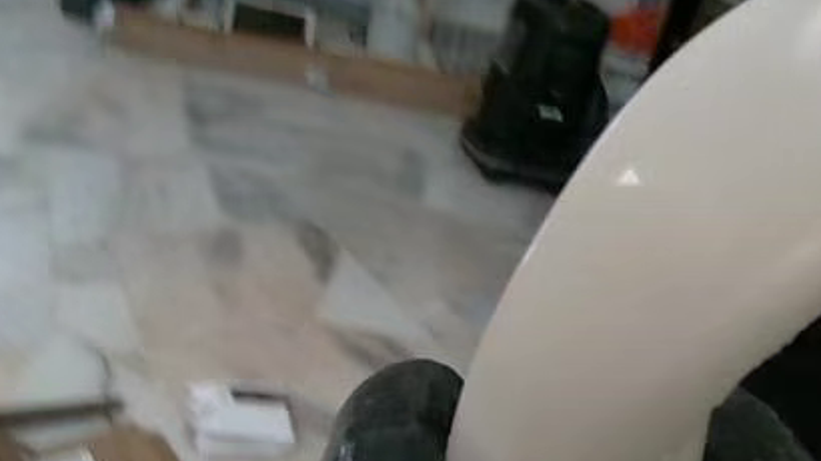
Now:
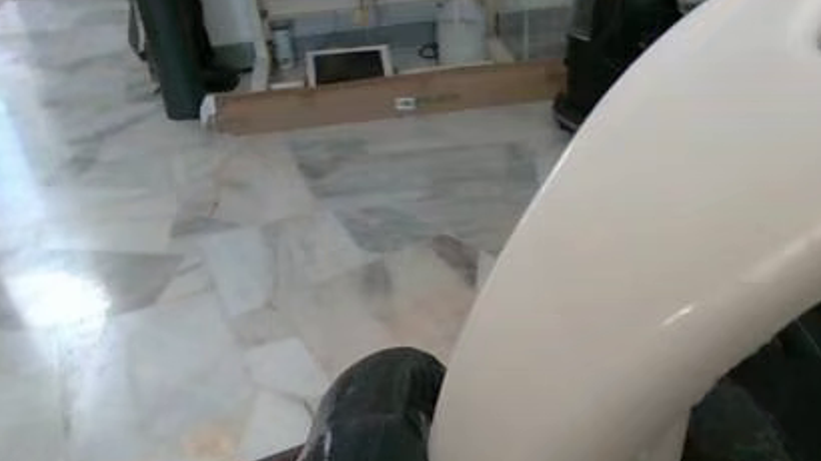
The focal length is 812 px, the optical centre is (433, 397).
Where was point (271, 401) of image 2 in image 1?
[67, 346]
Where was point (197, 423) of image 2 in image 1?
out of view
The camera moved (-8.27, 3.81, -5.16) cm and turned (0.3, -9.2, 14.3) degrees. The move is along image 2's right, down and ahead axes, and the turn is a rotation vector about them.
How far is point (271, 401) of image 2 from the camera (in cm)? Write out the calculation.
Match in image 1: (67, 346)
Lens distortion: small
Corrected for the turn = (67, 346) rotated by (-0.3, 9.2, -14.3) degrees = (213, 424)
Disparity in x = 213 - 271 = -58 px
Pixels from centre = 213 - 433 = -220 px
Depth = (focal length * move right - pixels from centre * move ahead) / disparity = (812 * (-8.27) - (-220) * (-5.16)) / (-58) = (-6715.24 - 1135.2) / (-58) = -7850.44 / (-58) = 135.4 cm
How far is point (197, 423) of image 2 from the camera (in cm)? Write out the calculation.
Match in image 1: out of view, so can't triangulate
Estimated depth ≈ 130.7 cm
